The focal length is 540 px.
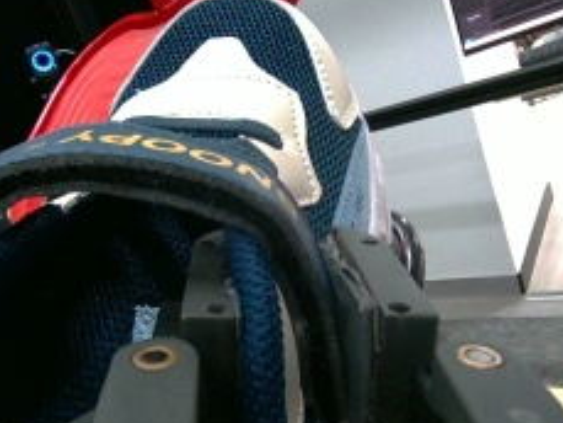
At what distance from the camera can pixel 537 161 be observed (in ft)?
6.63

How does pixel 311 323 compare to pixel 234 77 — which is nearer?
pixel 311 323

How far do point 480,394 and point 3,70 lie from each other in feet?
5.02

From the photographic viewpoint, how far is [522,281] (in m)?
1.77

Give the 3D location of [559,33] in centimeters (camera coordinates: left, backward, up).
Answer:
(-71.7, -146.9, 46.1)

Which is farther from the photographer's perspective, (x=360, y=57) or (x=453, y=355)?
(x=360, y=57)

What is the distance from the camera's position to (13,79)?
136.0 cm

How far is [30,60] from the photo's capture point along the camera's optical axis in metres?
1.39

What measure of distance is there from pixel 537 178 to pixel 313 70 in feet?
6.79

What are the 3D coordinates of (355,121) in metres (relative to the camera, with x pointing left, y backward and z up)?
(-0.021, -0.156, 0.025)

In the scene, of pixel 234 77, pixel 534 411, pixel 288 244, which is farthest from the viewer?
pixel 234 77

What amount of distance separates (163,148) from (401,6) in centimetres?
163.3

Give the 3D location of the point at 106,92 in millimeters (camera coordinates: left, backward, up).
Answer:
(146, -441, 99)

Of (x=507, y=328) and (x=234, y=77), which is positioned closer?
(x=234, y=77)

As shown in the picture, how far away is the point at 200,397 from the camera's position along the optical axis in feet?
0.21

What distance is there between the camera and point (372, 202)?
0.15 m

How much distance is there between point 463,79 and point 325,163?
5.181 ft

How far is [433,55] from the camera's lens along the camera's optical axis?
1592 millimetres

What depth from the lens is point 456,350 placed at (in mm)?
74

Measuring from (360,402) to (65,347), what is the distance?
6.0cm

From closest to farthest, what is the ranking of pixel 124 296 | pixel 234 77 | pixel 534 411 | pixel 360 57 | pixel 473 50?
1. pixel 534 411
2. pixel 124 296
3. pixel 234 77
4. pixel 473 50
5. pixel 360 57

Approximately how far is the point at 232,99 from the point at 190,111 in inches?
0.45

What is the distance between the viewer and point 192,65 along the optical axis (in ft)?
0.53
